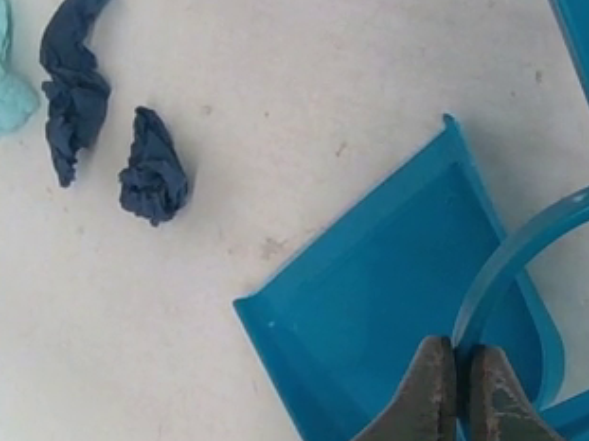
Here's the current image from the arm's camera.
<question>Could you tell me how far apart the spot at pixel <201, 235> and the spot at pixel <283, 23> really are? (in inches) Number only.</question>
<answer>4.1</answer>
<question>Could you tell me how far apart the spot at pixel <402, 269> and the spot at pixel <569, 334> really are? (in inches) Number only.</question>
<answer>2.9</answer>
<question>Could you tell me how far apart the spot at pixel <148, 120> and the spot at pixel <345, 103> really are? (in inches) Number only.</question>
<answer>4.0</answer>
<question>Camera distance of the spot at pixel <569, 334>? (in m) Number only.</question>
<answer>0.275</answer>
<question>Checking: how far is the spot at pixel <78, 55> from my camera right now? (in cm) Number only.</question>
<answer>42.5</answer>
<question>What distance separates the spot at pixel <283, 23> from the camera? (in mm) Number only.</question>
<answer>355</answer>
